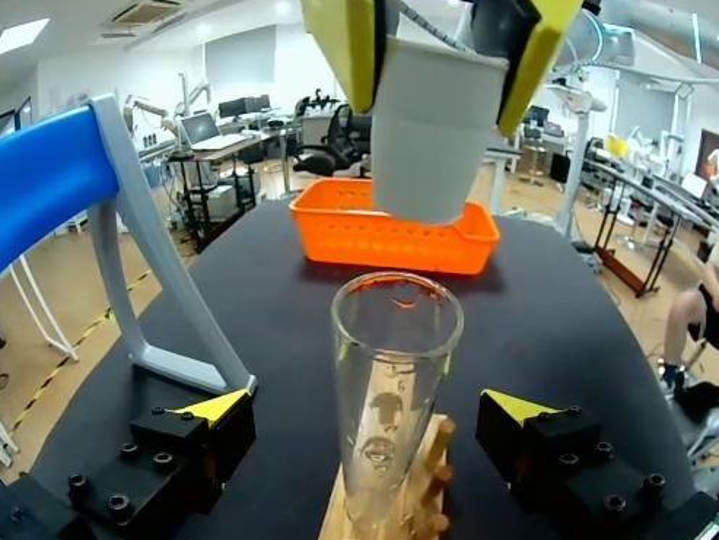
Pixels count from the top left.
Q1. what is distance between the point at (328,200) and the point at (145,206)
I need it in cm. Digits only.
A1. 39

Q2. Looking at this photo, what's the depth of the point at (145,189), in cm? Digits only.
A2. 17

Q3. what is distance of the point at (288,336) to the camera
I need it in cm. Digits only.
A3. 33

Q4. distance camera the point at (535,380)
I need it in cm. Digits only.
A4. 27

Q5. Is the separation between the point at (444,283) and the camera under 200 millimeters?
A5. No.

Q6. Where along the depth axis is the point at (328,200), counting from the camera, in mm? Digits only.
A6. 536

